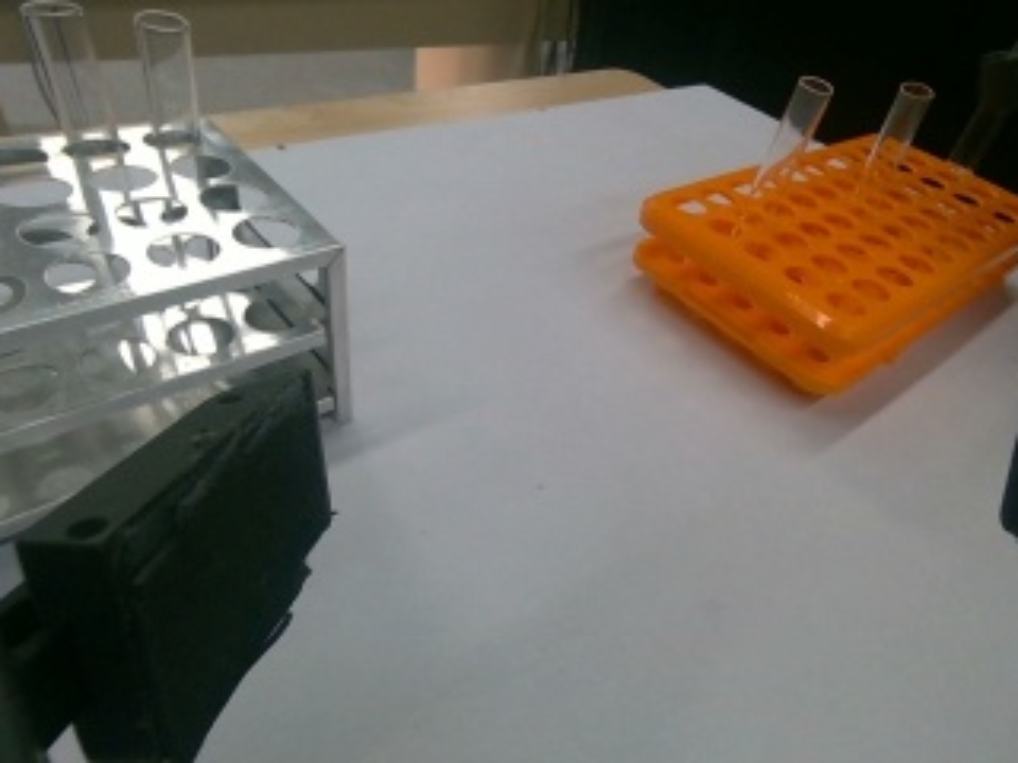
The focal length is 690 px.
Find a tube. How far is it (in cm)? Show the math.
Position in the image: (68, 71)
Edge pixels: (44, 85), (98, 69)
Apparent span = sqrt((98 - 44)**2 + (85 - 69)**2) = 56 px
Real span ~ 1.6 cm
Distance = focal length * real span / apparent span = 690 * 1.6 / 56 = 19.7 cm
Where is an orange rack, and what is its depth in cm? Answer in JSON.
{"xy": [822, 262], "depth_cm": 31.9}
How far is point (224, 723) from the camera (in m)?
0.173
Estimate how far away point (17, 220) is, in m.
0.191
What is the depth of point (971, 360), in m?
0.365
